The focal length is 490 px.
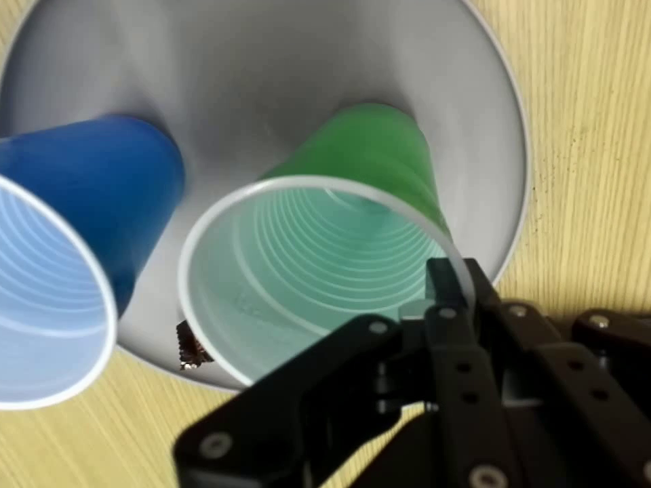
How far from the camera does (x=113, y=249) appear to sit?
163mm

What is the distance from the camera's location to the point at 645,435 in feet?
0.241

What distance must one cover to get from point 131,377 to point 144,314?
0.193 feet

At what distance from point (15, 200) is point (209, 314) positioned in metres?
0.122

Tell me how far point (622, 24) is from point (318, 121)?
0.153 metres

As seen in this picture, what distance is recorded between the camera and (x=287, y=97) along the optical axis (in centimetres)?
24.3

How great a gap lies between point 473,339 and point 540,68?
0.596 feet

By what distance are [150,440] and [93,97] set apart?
241 mm

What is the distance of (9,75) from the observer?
0.760 ft

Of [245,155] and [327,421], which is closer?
[327,421]

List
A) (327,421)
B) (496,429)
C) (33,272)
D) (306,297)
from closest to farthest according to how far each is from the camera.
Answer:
(496,429) < (327,421) < (306,297) < (33,272)

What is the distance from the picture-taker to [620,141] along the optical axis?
0.251 m

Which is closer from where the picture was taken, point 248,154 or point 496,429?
point 496,429

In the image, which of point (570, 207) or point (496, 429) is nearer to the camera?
point (496, 429)

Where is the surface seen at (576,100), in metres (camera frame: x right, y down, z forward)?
(0.128, -0.073, 0.242)

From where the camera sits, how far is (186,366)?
288mm

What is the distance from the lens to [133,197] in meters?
0.193

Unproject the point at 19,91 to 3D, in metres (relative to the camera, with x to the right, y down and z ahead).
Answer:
(-0.139, -0.070, 0.238)

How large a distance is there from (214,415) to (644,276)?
0.294 metres

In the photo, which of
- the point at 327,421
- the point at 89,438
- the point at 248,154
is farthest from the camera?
the point at 89,438

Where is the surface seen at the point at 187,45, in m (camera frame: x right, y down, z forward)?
(-0.063, -0.092, 0.234)

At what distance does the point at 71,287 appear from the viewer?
0.742ft

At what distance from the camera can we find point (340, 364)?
10.4 cm
